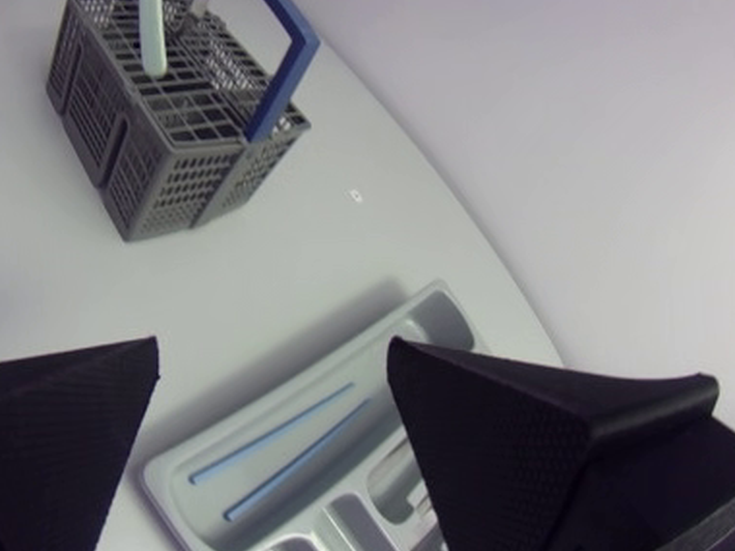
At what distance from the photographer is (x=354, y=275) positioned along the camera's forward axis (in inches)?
19.10

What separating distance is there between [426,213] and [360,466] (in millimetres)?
437

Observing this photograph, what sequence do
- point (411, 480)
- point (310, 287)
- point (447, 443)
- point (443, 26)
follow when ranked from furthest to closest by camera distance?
point (443, 26) > point (310, 287) > point (411, 480) > point (447, 443)

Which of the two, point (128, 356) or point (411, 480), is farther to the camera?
point (411, 480)

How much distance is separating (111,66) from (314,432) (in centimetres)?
32.7

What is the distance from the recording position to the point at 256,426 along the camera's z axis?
1.039 ft

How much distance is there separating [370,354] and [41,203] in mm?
334

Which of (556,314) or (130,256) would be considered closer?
(130,256)

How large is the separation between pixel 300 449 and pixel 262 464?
38 millimetres

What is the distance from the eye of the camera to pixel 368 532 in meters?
0.30

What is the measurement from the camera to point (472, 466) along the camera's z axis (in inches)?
2.87

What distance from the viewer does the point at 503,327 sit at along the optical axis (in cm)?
64.5

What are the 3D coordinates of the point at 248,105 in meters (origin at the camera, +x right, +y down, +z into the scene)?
(-0.090, -0.133, 0.316)

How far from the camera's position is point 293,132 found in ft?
1.12

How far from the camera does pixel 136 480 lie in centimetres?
23.9

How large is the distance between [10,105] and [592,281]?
2.793 feet

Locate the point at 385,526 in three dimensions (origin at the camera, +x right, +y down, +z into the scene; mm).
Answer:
(22, 189, 294)

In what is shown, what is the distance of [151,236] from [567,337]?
70.7cm

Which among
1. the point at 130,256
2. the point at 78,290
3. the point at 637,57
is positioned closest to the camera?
the point at 78,290

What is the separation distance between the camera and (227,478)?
282mm

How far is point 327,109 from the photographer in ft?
2.12

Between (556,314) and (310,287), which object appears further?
(556,314)

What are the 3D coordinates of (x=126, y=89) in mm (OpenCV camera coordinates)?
(-156, -123, 241)
